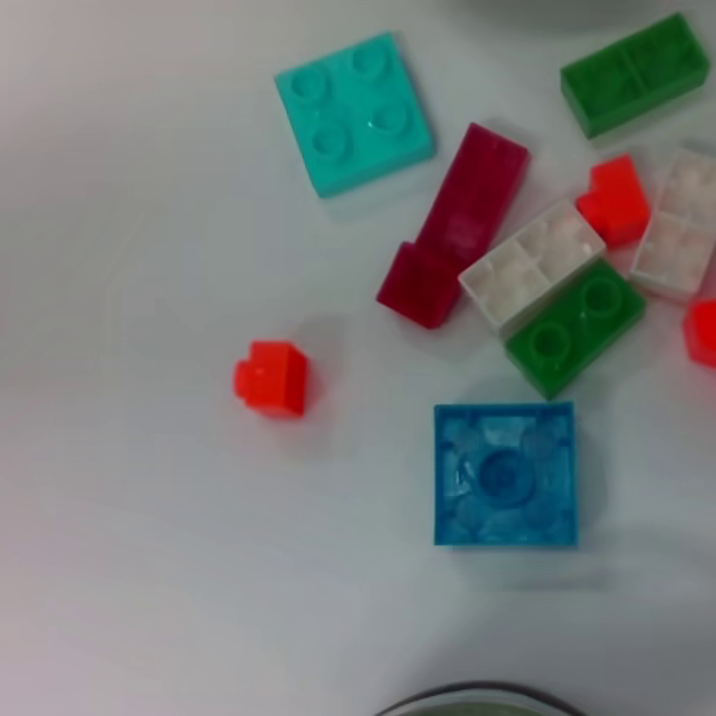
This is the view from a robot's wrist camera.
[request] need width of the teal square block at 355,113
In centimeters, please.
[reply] Approximately 3.2 centimeters.
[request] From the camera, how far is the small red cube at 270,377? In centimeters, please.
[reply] Approximately 21.4 centimeters.
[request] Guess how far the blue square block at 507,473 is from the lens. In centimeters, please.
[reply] About 20.9 centimeters from the camera.
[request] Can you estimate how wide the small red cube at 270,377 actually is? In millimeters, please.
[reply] I'd estimate 19 millimeters.
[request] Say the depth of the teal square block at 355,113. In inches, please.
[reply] 9.1 inches from the camera.
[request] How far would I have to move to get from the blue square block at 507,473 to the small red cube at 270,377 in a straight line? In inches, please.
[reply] About 2.3 inches apart.
